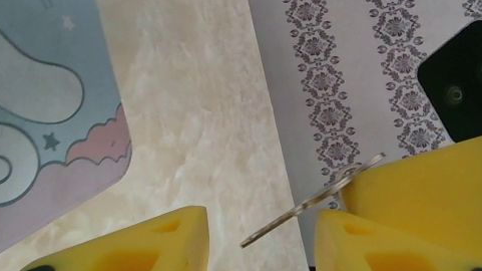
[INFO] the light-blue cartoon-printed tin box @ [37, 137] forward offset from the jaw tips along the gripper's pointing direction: 2.6 centimeters
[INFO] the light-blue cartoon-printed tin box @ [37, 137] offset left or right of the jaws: 6.6 centimeters left
